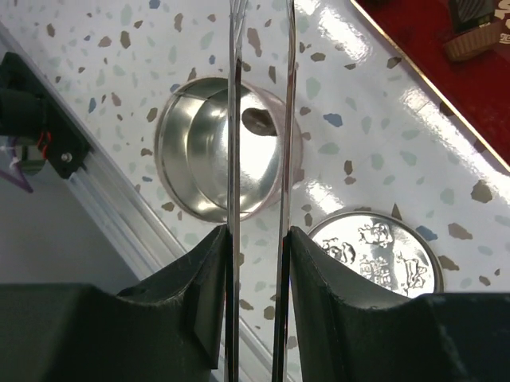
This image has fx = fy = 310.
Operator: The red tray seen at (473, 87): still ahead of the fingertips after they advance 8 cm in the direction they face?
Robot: Yep.
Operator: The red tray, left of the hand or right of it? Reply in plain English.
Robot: The red tray lies to the gripper's right.
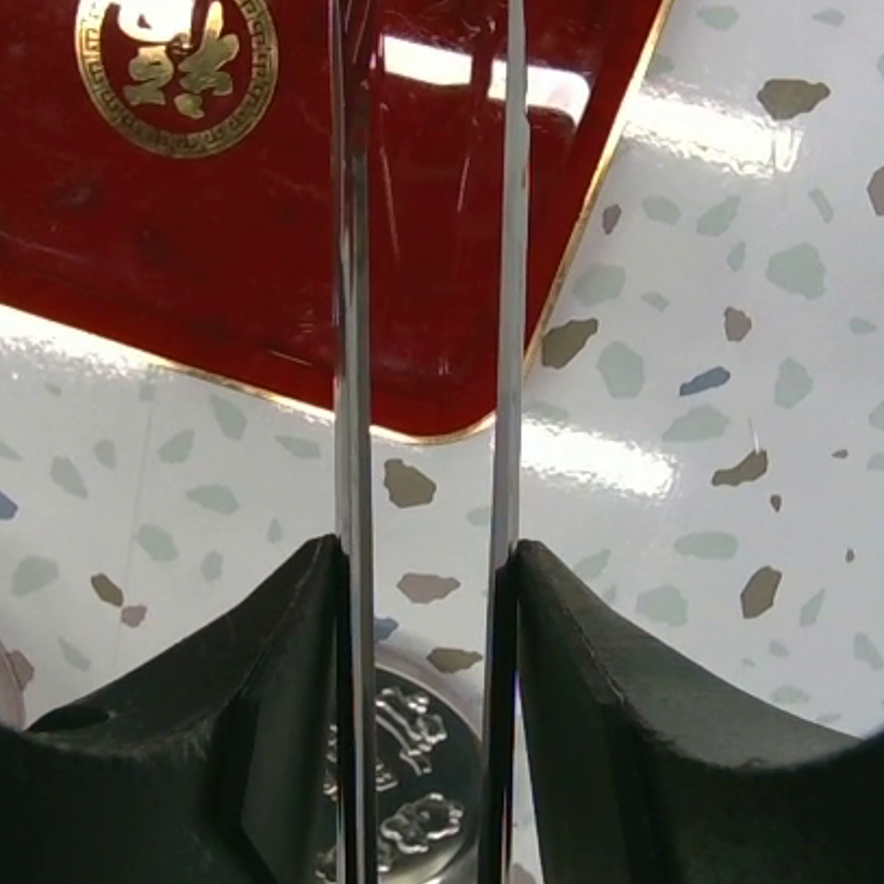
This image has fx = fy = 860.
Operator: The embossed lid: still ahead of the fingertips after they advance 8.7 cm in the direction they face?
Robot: Nope.
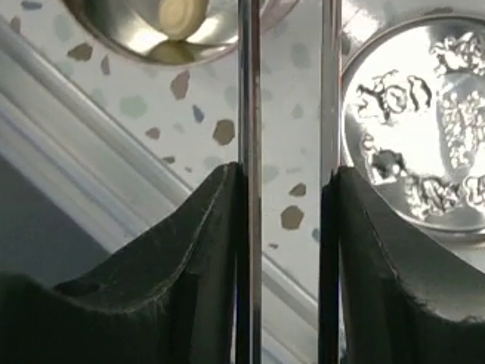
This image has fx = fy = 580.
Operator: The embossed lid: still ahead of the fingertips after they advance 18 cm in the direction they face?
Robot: Nope.
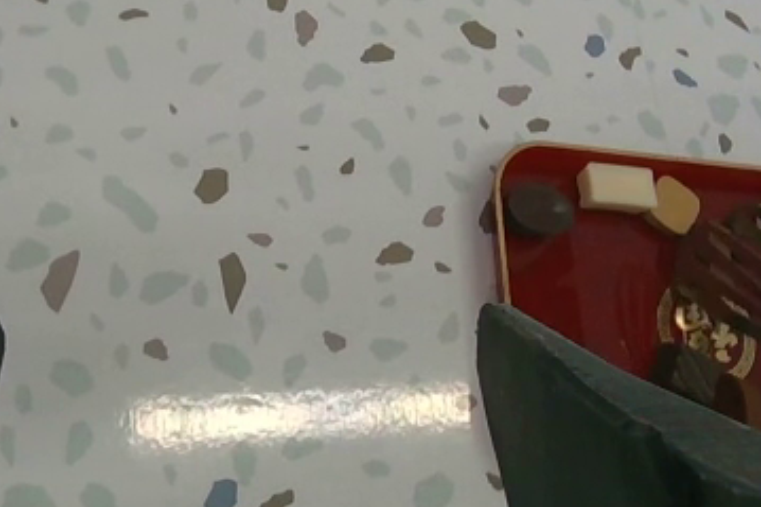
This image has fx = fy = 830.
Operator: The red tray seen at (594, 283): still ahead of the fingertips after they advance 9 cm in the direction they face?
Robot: Yep.
